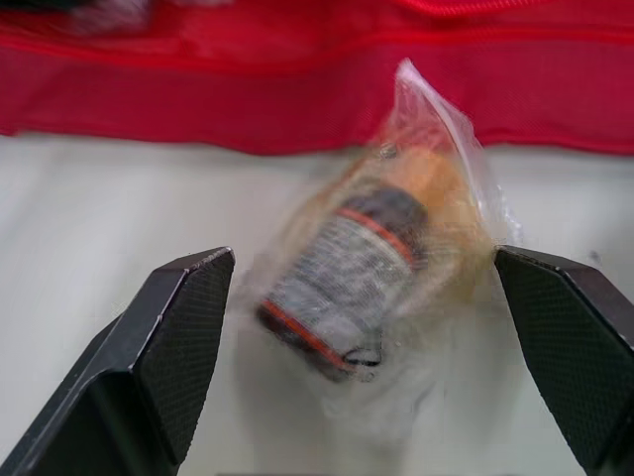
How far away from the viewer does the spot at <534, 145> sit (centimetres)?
roughly 11.9 cm

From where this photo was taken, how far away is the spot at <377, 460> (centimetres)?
roughly 9.1 cm

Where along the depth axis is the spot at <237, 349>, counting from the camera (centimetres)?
roughly 9.7 cm

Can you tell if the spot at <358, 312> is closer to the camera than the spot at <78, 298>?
yes

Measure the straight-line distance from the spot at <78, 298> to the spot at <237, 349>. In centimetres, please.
roughly 5.5 cm

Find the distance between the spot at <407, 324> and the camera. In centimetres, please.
roughly 9.6 cm

